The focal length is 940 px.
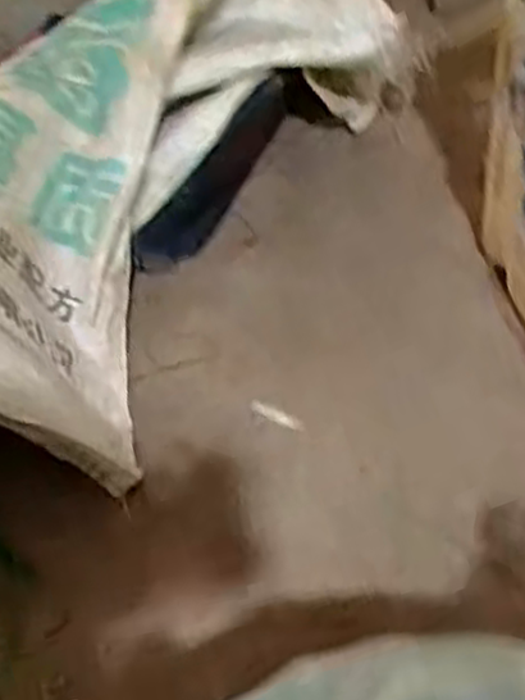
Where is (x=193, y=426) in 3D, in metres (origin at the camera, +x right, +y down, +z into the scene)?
(-0.067, 0.074, 0.911)

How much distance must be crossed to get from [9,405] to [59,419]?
5.0 centimetres

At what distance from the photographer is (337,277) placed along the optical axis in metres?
0.952

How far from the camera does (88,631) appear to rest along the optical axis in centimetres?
79.3

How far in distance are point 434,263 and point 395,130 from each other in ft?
0.667

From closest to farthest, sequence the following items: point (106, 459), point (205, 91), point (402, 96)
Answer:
point (106, 459) → point (205, 91) → point (402, 96)

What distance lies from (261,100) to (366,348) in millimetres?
266

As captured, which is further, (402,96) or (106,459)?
(402,96)

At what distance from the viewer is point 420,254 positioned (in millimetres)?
957

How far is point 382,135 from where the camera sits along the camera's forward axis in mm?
1074

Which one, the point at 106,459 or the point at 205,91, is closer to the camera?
the point at 106,459

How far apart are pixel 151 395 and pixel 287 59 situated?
1.139 ft

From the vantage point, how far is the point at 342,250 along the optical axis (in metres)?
0.971

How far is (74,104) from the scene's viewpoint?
37.21 inches

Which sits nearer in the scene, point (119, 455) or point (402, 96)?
point (119, 455)

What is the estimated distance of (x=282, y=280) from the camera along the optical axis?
96.6cm

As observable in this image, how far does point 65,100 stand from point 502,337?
48.2 cm

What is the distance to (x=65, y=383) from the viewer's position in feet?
2.855

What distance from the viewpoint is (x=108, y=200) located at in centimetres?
92.7

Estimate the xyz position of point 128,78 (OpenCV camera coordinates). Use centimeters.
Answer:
(-13.3, -26.7, 96.0)

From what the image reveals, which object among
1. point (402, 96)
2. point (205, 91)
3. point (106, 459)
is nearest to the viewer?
point (106, 459)

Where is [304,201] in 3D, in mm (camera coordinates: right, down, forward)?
(45, -159, 1044)

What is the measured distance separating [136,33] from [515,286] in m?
0.428
